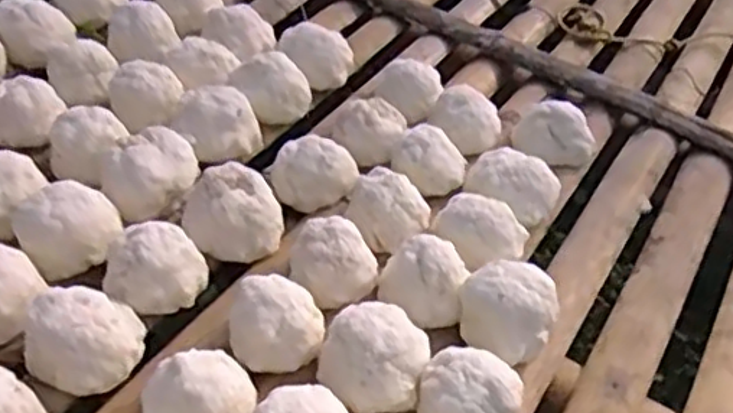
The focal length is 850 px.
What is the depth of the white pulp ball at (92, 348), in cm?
59.5
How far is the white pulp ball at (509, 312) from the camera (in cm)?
67.1
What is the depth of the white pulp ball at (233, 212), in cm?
70.2
